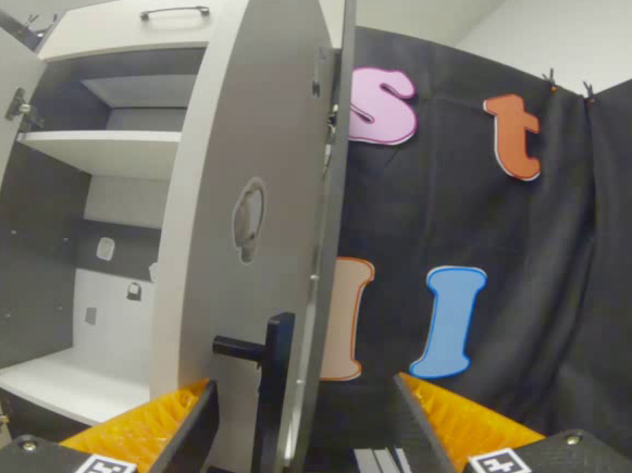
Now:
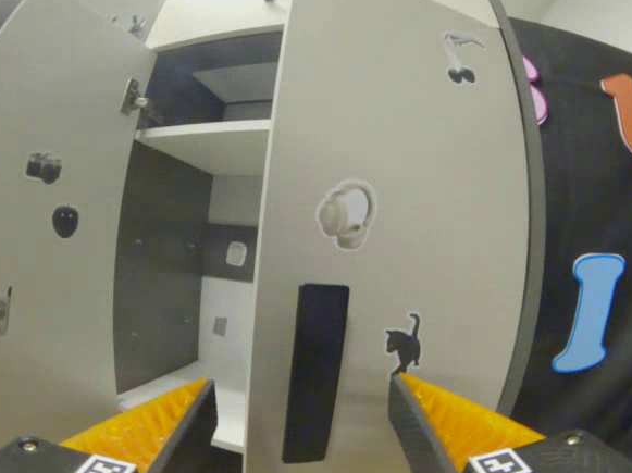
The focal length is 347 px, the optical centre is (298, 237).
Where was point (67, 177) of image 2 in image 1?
out of view
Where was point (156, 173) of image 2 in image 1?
[34, 172]
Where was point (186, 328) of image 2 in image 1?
[60, 315]
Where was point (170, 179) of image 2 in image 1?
[48, 178]
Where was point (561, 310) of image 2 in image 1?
[415, 318]
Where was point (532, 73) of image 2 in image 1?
[408, 90]
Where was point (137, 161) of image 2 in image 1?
[16, 160]
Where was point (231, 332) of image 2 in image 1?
[100, 321]
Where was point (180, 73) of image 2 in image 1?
[64, 82]
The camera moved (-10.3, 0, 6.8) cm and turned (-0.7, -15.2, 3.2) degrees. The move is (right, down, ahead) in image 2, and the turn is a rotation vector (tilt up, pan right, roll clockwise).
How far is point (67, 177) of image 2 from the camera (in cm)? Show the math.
Same point in image 1: out of view, so can't triangulate
Depth by eye ≈ 30.4 cm
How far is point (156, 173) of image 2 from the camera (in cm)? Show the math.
Same point in image 1: (34, 172)
Lens distortion: too large to triangulate
Depth by eye ≈ 48.5 cm
